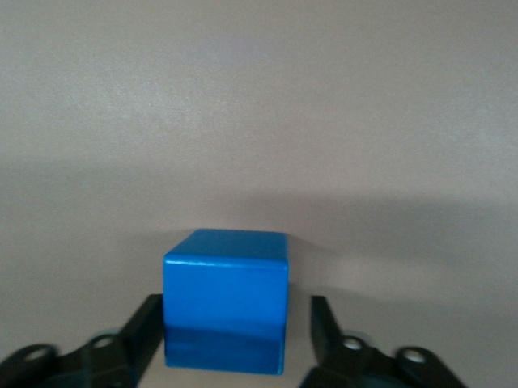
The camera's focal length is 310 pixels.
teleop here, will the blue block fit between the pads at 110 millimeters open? Yes.
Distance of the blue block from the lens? 124 millimeters.
